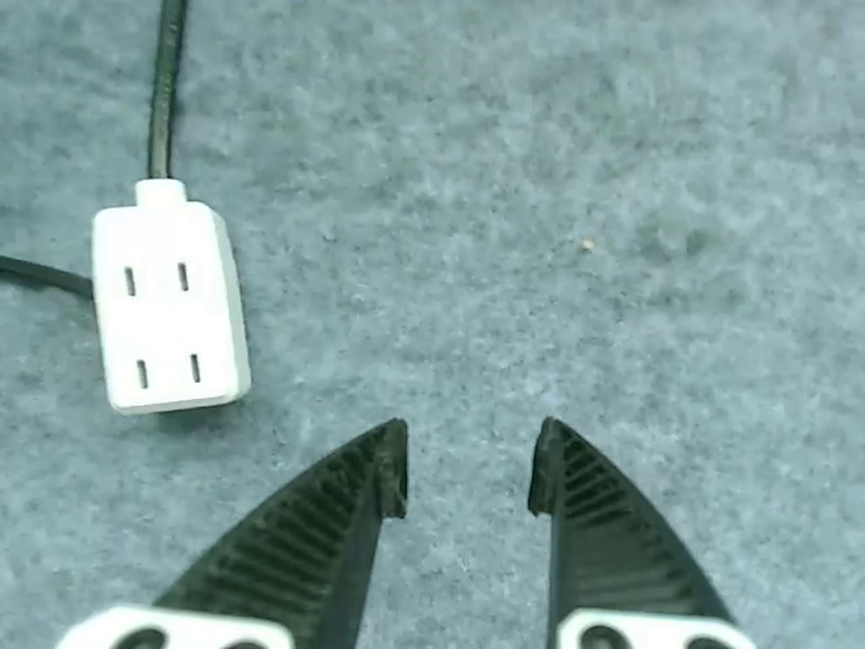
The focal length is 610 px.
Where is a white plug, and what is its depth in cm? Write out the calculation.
Position in the image: (166, 290)
Edges: (153, 180), (181, 408)
Span in the image = sqrt((181 - 153)**2 + (408 - 180)**2) = 230 px
Real span ~ 5.6 cm
Distance from the camera = focal length * real span / span in the image = 610 * 5.6 / 230 = 14.9 cm
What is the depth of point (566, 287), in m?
0.16
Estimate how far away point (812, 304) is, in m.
0.16
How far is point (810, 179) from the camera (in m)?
0.16
